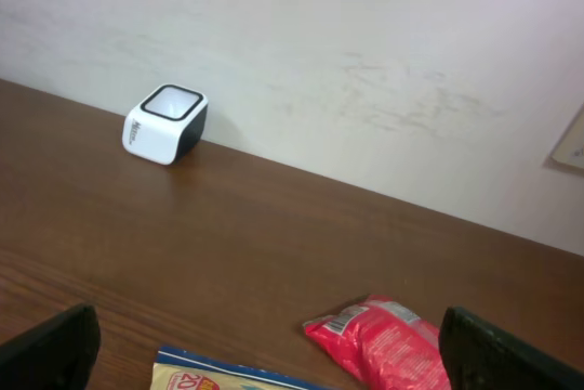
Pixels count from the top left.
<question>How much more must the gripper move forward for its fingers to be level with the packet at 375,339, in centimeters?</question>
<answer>13.4 cm</answer>
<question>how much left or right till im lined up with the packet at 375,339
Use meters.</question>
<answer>right by 0.085 m</answer>
